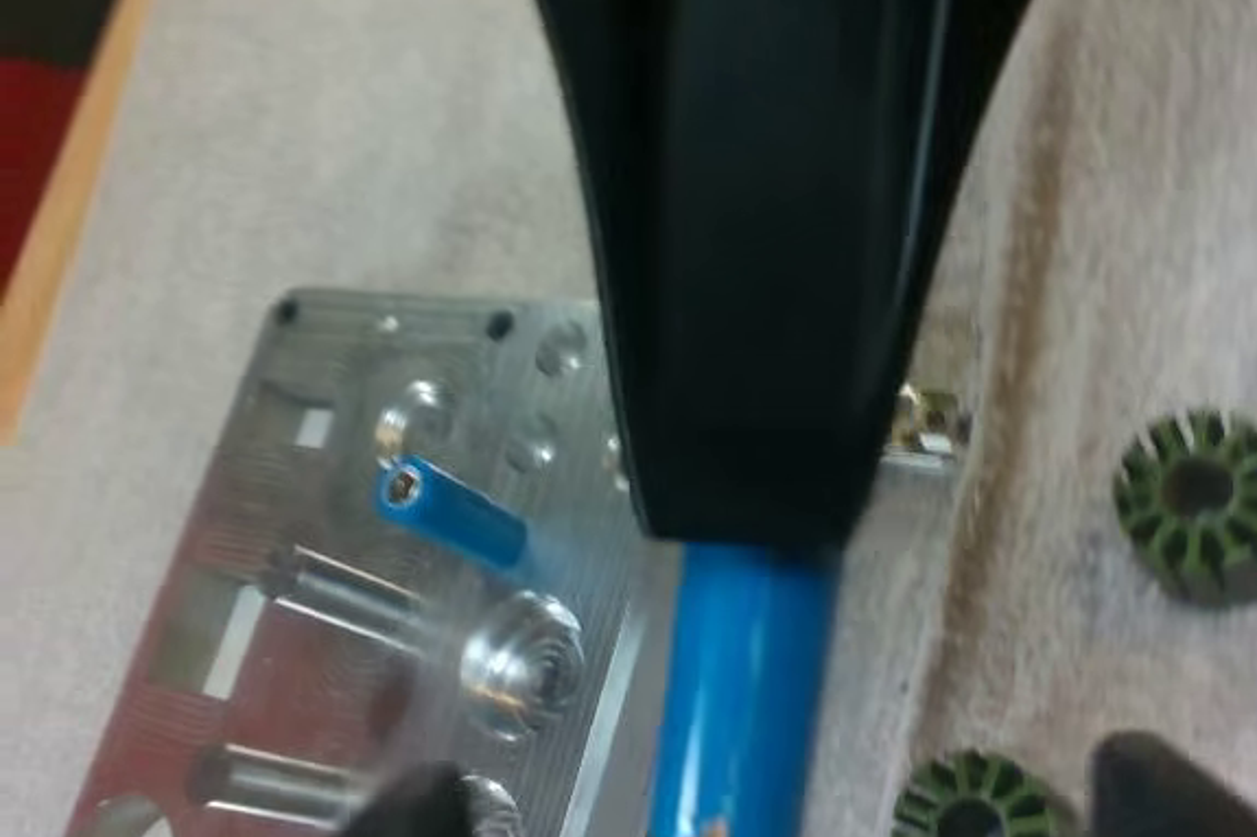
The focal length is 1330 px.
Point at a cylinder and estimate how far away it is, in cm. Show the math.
Location: (742, 726)
Opposite edges: (666, 702), (813, 723)
Apparent size = sqrt((813 - 666)^2 + (723 - 702)^2) = 148 px
Physical size: about 1.6 cm
Distance = focal length * physical size / apparent size = 1330 * 1.6 / 148 = 14.4 cm
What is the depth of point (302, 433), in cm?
43.4
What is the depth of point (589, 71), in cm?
11.5
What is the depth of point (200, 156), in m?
0.604
